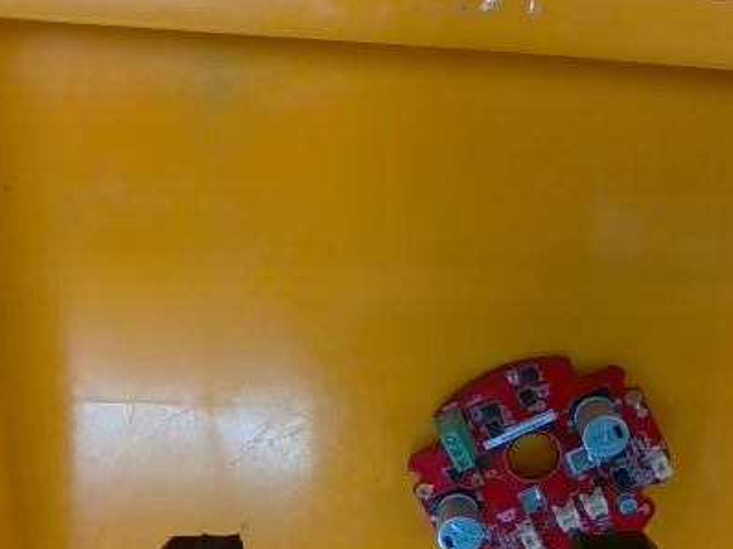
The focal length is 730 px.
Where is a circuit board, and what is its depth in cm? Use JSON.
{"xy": [514, 467], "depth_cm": 26.9}
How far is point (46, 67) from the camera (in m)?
0.211
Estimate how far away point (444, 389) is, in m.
0.260
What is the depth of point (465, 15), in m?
0.153
